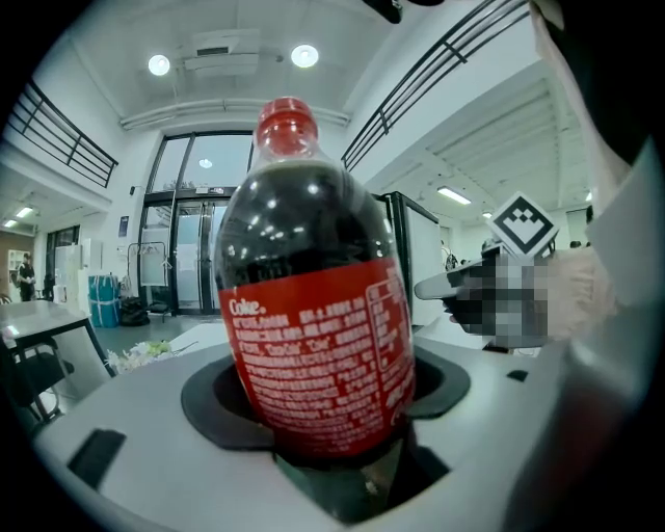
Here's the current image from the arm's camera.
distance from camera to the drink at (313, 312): 4.9 centimeters.
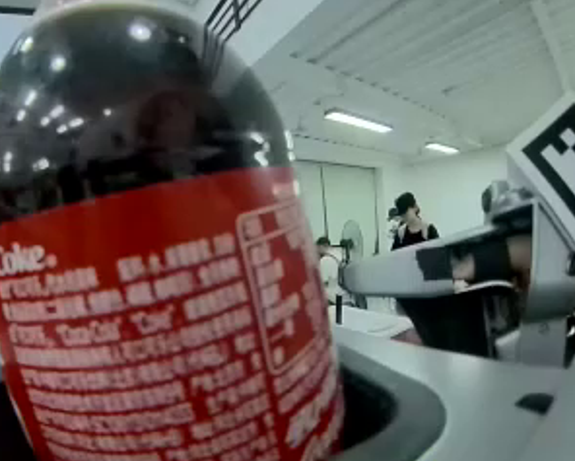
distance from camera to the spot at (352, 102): 383.0 centimeters.
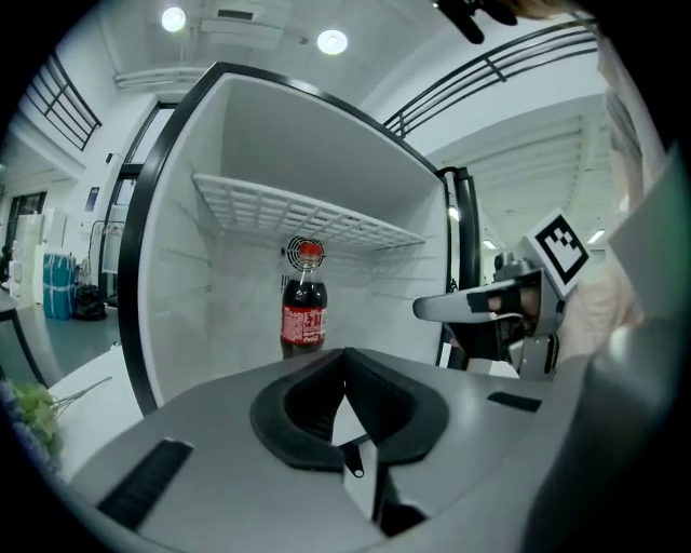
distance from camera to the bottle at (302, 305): 19.5 centimeters.
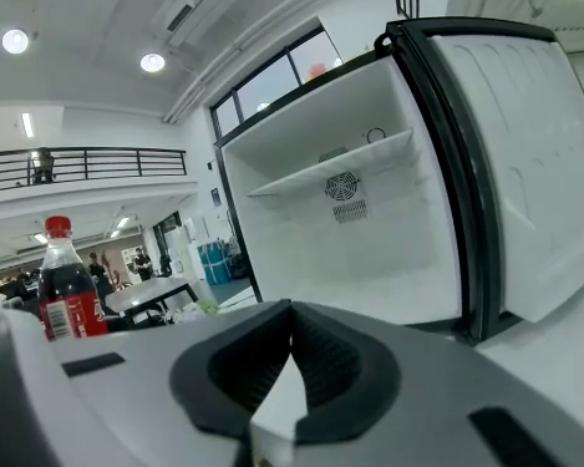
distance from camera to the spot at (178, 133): 442.4 centimeters.
